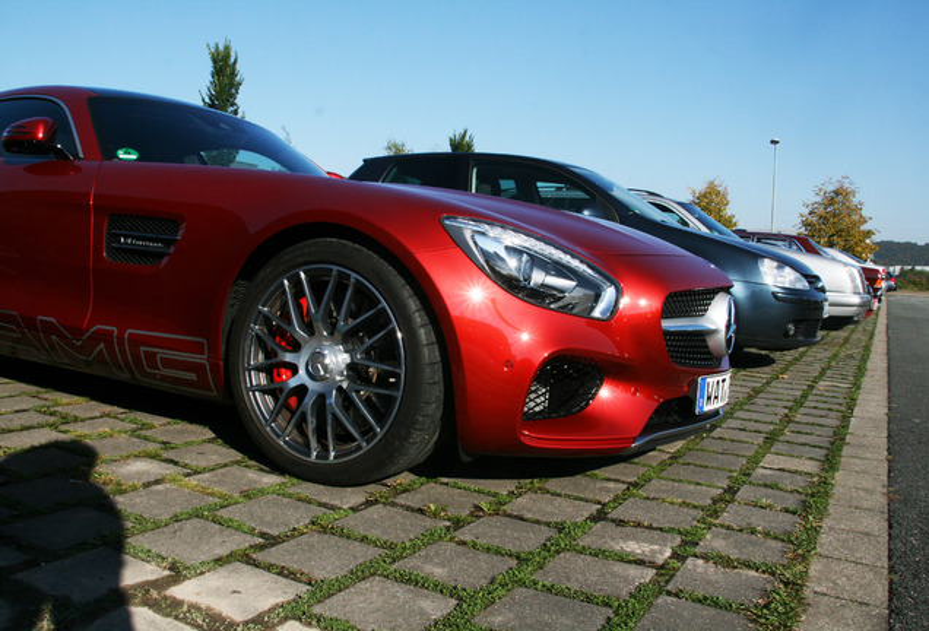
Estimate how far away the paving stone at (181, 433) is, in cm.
331.8
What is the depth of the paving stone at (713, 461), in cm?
350.0
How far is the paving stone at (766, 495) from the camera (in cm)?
296.7
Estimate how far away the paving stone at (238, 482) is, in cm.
277.0
